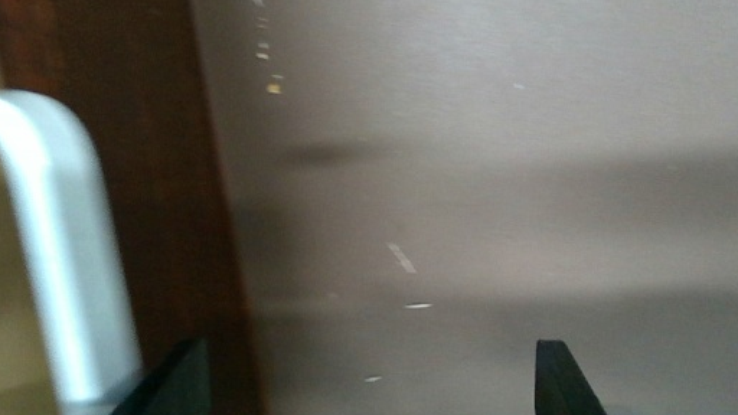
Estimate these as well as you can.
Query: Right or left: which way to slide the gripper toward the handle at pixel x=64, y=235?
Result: left
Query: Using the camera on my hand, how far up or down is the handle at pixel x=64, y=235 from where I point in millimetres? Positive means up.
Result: 43
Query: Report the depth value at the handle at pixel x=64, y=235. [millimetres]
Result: 129
